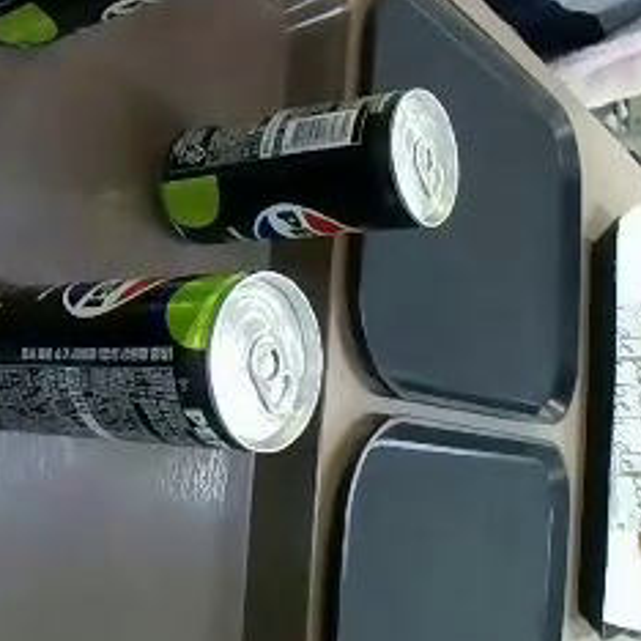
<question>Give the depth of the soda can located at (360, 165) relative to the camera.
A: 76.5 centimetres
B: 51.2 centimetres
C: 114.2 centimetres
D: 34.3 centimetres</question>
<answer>D</answer>
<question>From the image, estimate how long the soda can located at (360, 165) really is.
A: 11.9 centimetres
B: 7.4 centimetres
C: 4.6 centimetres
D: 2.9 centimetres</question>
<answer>A</answer>
